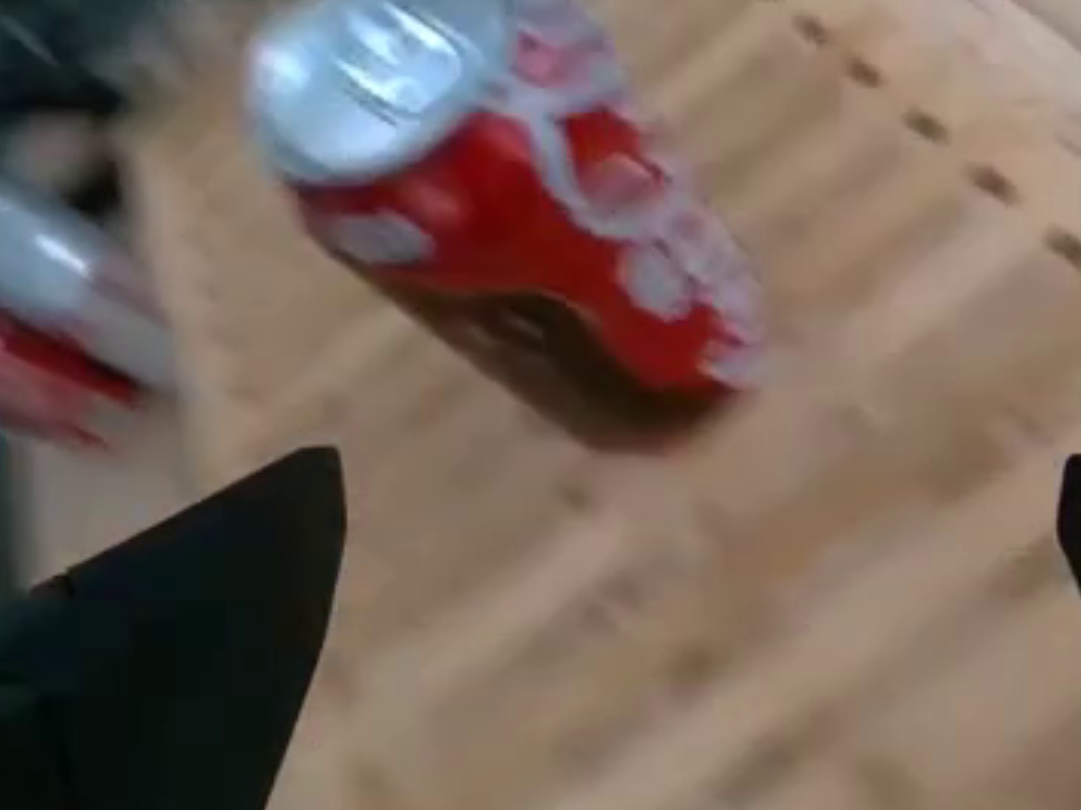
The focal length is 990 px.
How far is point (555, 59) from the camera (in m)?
0.165
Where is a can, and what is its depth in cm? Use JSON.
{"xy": [455, 138], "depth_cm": 15.6}
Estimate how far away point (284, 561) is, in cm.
8.9
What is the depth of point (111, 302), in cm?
53.9
